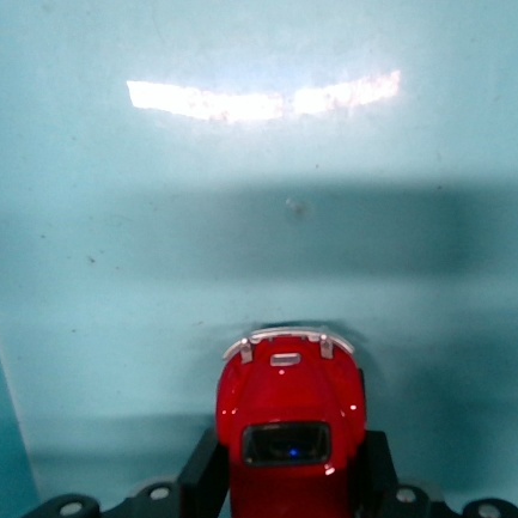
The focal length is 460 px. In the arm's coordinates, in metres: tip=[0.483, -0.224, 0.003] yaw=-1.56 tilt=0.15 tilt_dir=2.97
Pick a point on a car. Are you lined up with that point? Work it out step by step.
Car: pixel (292, 389)
Going straight down, the gripper lands at: (297, 457)
Offset right in the image ≈ 0.001 m
Offset up in the image ≈ 0.037 m
Image right, in the arm's axes = (cos(yaw), sin(yaw)) = (cos(-1.56), sin(-1.56)) = (0.011, -1.000)
Image up, in the arm's axes = (-sin(yaw), cos(yaw)) = (1.000, 0.011)
Move = offset right × image right + offset up × image up = 0.001 × (0.011, -1.000) + 0.037 × (1.000, 0.011) = (0.037, -0.001) m
New position = tip + move = (0.483, -0.224) + (0.037, -0.001) = (0.520, -0.225) m
Length of the move = √(0.037² + (-0.001)²) = 0.037 m
Lined up (within 0.02 m)? 0.037 ≥ 0.02, so no
